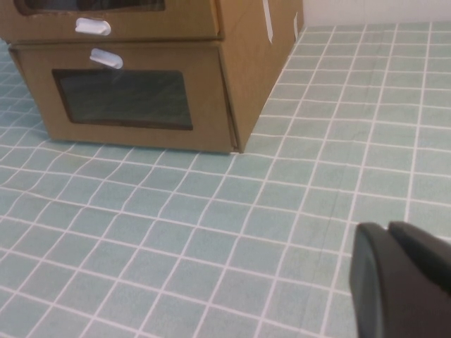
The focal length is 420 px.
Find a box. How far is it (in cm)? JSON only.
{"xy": [182, 95], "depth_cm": 49.4}
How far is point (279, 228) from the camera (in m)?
0.423
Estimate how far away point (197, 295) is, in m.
0.382
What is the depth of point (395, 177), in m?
0.447
